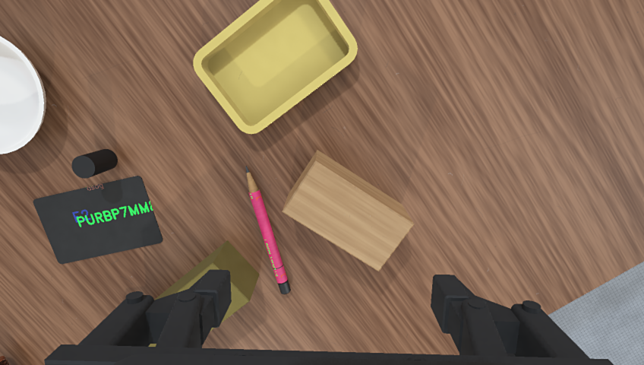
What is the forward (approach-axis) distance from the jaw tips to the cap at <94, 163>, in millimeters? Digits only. 127
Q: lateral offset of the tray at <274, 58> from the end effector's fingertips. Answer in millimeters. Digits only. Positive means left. 39
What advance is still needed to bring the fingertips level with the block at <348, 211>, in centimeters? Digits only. 11.3
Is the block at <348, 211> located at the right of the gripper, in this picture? yes
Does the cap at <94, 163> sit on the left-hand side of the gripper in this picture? yes
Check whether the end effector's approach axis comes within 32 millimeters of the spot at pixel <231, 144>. no
